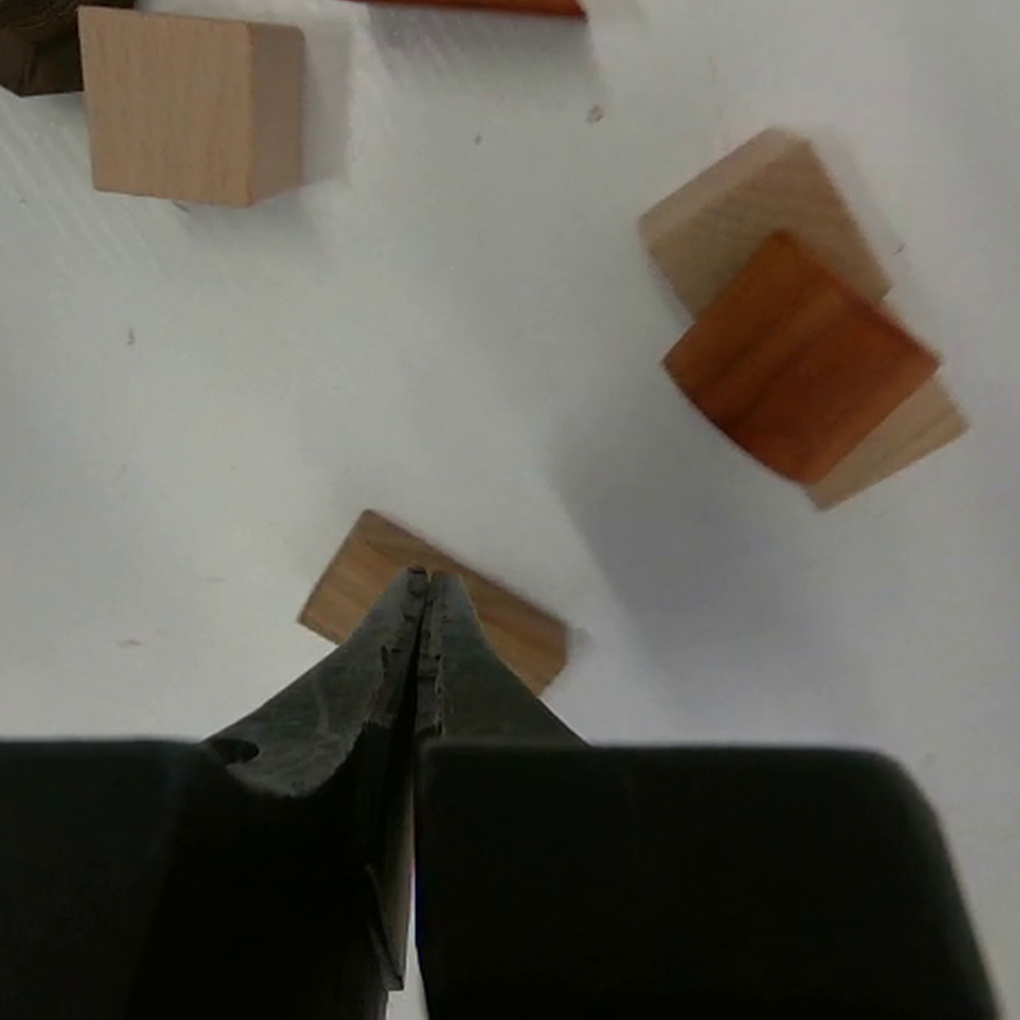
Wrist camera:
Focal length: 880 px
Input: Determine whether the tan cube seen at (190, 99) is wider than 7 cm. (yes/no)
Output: No.
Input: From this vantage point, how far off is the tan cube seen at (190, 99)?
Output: Around 14.7 cm.
